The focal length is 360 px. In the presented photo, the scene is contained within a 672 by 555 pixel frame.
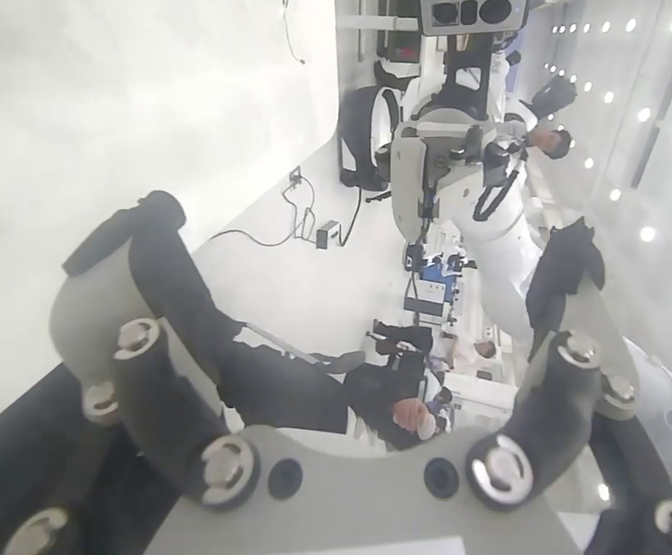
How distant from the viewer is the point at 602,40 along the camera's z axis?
5086mm

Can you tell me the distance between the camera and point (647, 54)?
439.6 centimetres

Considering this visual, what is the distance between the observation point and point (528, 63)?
5.37m

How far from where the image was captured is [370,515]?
5.9cm

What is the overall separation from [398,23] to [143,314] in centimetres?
212.8

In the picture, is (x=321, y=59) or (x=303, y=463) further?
(x=321, y=59)

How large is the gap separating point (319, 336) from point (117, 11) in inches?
104.63

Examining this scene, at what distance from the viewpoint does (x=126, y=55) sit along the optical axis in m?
0.23

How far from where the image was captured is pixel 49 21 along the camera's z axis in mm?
188

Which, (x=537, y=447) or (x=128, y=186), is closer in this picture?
(x=537, y=447)

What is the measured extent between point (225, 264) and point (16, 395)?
1.36 meters

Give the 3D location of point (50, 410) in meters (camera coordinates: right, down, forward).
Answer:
(-0.406, 0.182, 0.614)

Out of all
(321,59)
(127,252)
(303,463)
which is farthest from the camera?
(321,59)

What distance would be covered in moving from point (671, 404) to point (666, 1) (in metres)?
6.84

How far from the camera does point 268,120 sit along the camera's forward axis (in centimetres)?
39.5

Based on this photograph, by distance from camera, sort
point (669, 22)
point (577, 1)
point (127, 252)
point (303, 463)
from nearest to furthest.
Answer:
point (303, 463), point (127, 252), point (669, 22), point (577, 1)

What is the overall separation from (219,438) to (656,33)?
712.2 centimetres

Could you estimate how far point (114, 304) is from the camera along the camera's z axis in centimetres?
8.3

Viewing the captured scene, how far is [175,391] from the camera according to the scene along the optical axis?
0.07 meters

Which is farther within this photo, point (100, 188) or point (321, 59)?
point (321, 59)

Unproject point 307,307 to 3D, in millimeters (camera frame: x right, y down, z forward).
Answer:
(-170, 169, 2474)

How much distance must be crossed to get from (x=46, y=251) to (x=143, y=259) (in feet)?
0.58

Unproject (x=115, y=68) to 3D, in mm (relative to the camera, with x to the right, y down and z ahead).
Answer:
(-137, -133, 226)
